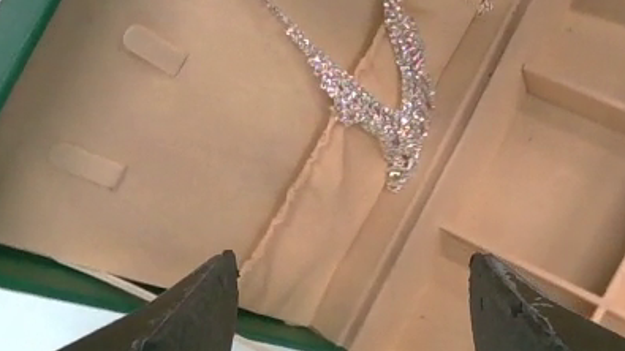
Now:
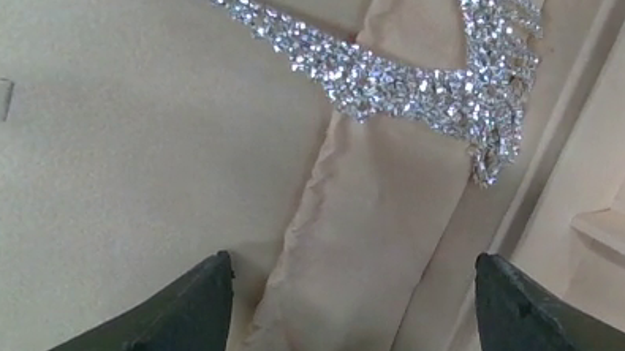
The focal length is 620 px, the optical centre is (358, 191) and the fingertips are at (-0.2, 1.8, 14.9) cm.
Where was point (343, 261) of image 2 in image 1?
[314, 218]
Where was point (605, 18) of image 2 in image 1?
[467, 102]
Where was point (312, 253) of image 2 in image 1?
[299, 208]
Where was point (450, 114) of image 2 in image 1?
[390, 134]
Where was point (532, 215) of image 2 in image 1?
[420, 215]
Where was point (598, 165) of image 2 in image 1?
[457, 191]
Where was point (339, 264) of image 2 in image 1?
[311, 220]
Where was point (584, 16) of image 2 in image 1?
[455, 100]
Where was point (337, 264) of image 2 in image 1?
[310, 220]
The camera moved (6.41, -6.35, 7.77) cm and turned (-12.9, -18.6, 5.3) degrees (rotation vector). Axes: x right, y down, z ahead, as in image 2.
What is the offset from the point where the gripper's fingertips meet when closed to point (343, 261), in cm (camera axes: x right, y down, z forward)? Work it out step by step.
In image 1: (314, 218)
Lens distortion: small
Without the rotation = (314, 218) rotated by (12.9, 18.6, -5.3) degrees = (516, 69)
Disparity in y = 69 - 261 = -192 px
Pixels from centre = 69 - 191 = -122 px
Depth = (focal length * move down - pixels from centre * move ahead) / disparity = (620 * (-6.35) - (-122) * 7.77) / (-192) = (-3937 - (-947.94)) / (-192) = -2989.06 / (-192) = 15.6 cm
Right of the camera = (x - centre x) * depth / focal length = (343 - 358) * 15.6 / 620 = -0.4 cm
Down from the camera = (y - centre y) * depth / focal length = (261 - 191) * 15.6 / 620 = 1.8 cm
From the fingertips = (right, down, depth) - fingertips = (-0.4, 1.8, 15.6) - (-0.2, 1.8, 14.9) = (-0.2, 0.0, 0.7) cm
Between the fingers? yes
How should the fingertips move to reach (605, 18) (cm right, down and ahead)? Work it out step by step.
In image 1: (467, 102)
Lens distortion: small
Without the rotation = (467, 102) rotated by (12.9, 18.6, -5.3) degrees = (694, -93)
Disparity in y = -93 - 18 = -111 px
Pixels from centre = -93 - 191 = -284 px
Depth = (focal length * move down - pixels from centre * move ahead) / disparity = (620 * (-6.35) - (-284) * 7.77) / (-111) = (-3937 - (-2206.68)) / (-111) = -1730.32 / (-111) = 15.6 cm
Right of the camera = (x - centre x) * depth / focal length = (605 - 358) * 15.6 / 620 = 6.2 cm
Down from the camera = (y - centre y) * depth / focal length = (18 - 191) * 15.6 / 620 = -4.4 cm
From the fingertips = (right, down, depth) - fingertips = (6.2, -4.4, 15.6) - (-0.2, 1.8, 14.9) = (6.4, -6.2, 0.7) cm
Between the fingers? no
